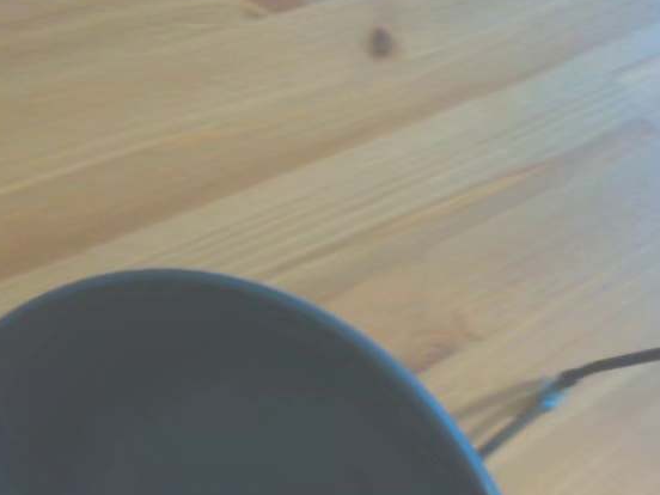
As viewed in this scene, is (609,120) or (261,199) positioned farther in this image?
(609,120)

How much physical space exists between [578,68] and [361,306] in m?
0.20

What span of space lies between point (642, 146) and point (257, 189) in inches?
8.50

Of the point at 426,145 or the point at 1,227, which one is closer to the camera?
the point at 1,227

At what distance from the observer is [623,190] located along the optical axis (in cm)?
38.2

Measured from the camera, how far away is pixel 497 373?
0.32 metres

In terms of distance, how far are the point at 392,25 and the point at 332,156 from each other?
89mm

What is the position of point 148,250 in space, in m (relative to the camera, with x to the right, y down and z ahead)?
(-0.074, 0.001, 0.302)

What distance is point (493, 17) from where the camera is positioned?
0.41 metres

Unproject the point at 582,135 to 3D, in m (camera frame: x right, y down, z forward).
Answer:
(0.134, -0.059, 0.391)

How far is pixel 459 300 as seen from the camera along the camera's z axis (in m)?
0.33

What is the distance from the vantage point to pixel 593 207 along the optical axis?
1.222ft

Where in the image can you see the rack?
[643, 355]

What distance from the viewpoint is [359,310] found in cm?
31.5

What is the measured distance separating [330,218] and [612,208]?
0.494 feet

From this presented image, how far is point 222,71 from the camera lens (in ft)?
1.13

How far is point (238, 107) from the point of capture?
1.110 feet
